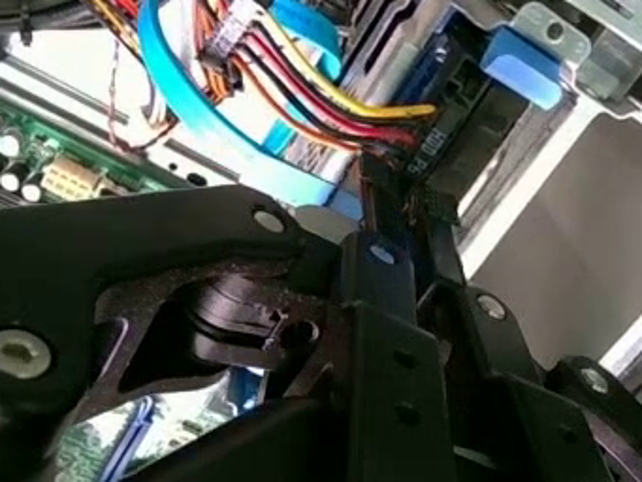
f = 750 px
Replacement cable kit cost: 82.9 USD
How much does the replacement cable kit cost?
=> 82.9 USD
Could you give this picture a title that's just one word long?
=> Disassembly
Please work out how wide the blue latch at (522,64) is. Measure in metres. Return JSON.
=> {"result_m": 0.010}
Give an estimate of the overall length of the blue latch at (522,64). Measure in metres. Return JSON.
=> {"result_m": 0.018}
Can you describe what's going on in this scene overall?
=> A black mechanical gripper is reaching into the open case of a computer, with its fingertips close to a connector on a bundle of yellow, red, black and orange wires. A wide blue ribbon cable curves past the wires, and parts of green circuit boards show at the left and below.
